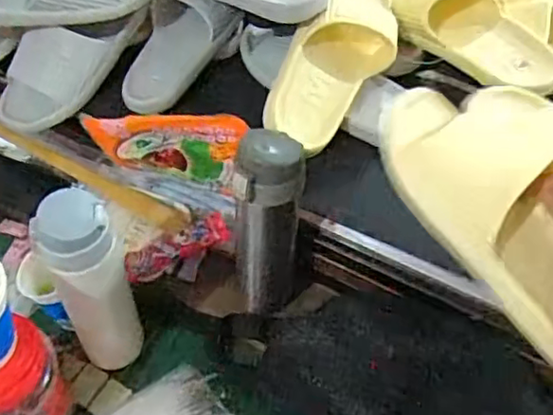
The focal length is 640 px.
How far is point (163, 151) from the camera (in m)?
0.637
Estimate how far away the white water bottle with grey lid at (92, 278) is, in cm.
60.4
